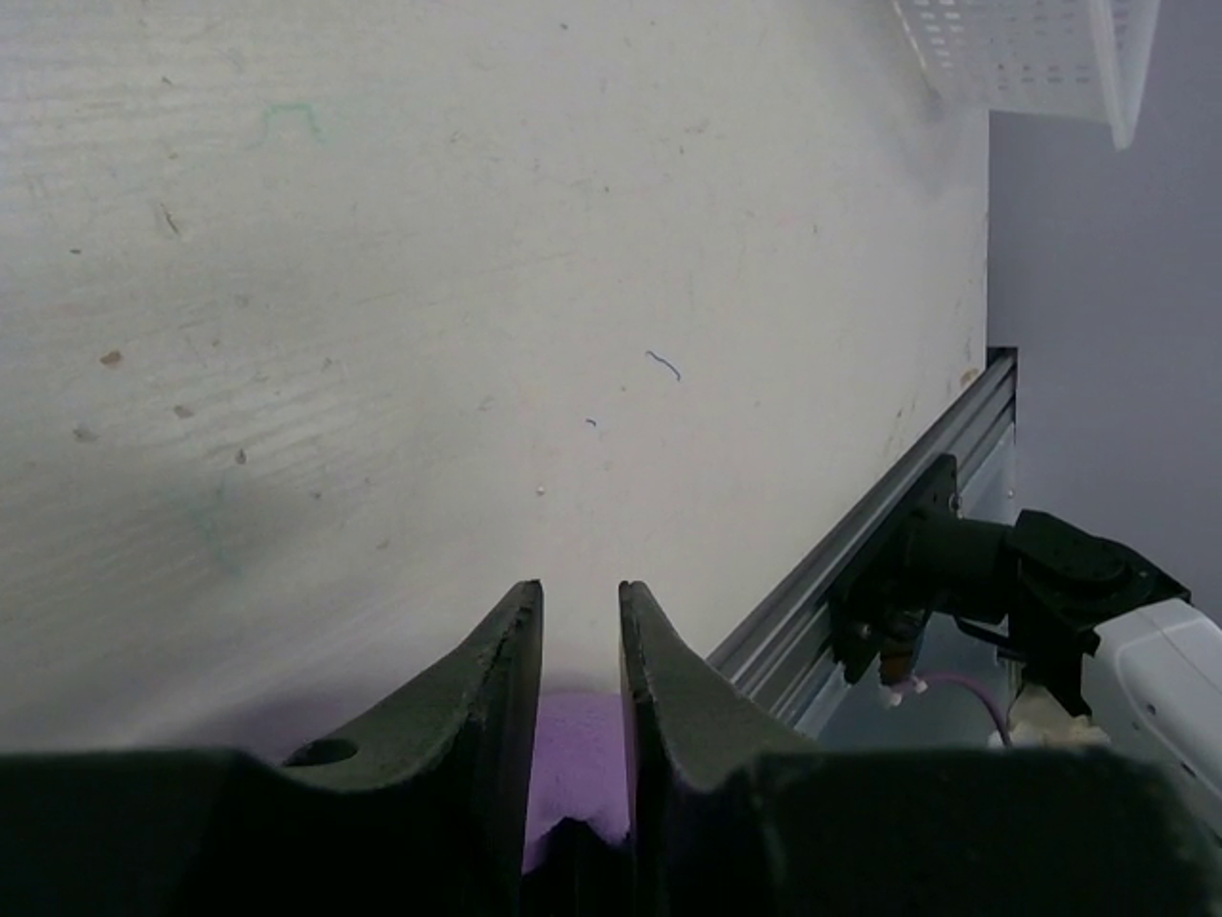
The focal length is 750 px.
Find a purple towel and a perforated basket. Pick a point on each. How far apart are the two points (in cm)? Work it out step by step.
Purple towel: pixel (579, 772), depth ≈ 22.4 cm
Perforated basket: pixel (1072, 58), depth ≈ 36.2 cm
Difference across the image ≈ 37.5 cm
Depth difference = 36.2 − 22.4 = 13.8 cm
Total distance = √(difference across the image² + depth difference²) = √(37.5² + 13.8²) = 40.0 cm
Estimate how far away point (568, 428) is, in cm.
24.4
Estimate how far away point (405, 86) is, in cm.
18.4
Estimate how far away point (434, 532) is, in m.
0.21
